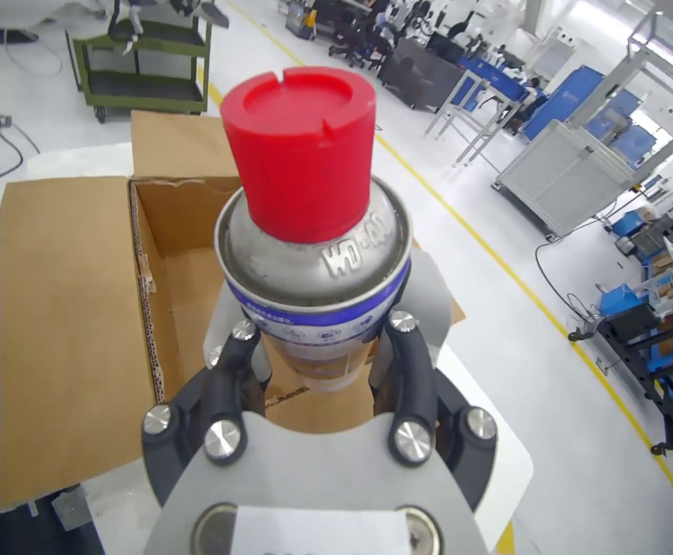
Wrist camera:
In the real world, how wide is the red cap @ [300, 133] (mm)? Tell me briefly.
I'd put it at 32 millimetres.
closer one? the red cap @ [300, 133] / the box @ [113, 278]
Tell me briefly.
Should be the red cap.
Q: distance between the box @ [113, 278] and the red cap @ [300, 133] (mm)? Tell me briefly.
Roughly 275 millimetres.
